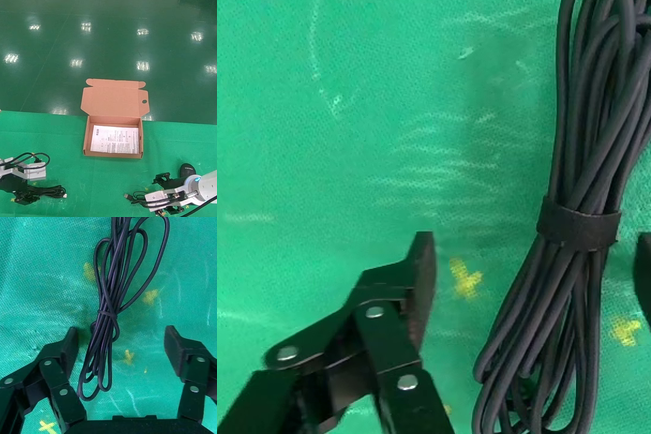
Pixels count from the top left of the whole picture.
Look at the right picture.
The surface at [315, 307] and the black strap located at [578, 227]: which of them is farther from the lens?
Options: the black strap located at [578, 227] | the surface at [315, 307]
the surface at [315, 307]
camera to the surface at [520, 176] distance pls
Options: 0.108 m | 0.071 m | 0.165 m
0.165 m
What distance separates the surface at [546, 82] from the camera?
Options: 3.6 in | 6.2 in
6.2 in
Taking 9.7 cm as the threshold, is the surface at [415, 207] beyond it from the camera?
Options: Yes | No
Yes
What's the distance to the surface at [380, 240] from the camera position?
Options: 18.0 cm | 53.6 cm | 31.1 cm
18.0 cm
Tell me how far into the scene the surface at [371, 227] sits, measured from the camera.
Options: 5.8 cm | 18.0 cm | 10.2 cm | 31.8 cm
18.0 cm
